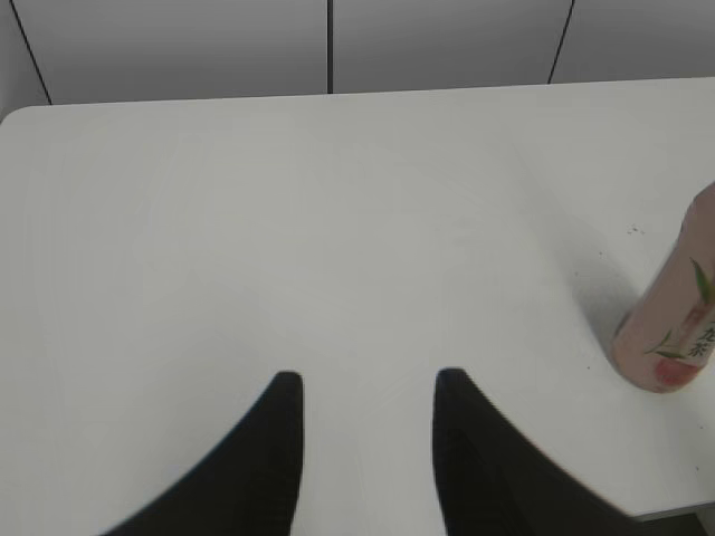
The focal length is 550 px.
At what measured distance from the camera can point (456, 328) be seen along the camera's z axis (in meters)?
0.458

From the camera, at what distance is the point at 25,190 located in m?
0.559

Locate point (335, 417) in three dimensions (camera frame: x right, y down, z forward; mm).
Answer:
(-16, 120, 395)

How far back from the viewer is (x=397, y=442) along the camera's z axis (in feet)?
1.258

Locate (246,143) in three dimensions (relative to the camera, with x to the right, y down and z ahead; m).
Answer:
(-0.127, -0.122, 0.631)

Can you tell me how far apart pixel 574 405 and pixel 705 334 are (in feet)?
0.332

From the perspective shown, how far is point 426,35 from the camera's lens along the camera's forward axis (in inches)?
31.14

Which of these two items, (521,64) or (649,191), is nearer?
(649,191)

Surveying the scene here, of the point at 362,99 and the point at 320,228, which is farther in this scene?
the point at 362,99

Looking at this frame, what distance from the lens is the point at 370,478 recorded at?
1.196ft

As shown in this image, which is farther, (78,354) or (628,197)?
(628,197)

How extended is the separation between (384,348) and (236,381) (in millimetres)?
118

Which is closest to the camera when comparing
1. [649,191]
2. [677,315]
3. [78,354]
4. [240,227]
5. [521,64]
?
[677,315]

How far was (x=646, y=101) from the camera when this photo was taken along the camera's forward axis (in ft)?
2.483

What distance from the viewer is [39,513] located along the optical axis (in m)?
0.342

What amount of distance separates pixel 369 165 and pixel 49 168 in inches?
13.37

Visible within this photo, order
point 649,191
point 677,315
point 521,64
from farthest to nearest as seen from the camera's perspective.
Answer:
point 521,64
point 649,191
point 677,315

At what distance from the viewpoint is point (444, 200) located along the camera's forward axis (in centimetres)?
57.8

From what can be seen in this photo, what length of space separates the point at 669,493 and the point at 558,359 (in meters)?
0.114

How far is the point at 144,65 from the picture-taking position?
754 millimetres

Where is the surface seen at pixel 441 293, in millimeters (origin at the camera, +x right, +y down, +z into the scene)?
(75, 38, 485)

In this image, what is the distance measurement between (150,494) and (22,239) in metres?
0.288

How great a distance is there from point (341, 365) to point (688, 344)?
0.245 metres
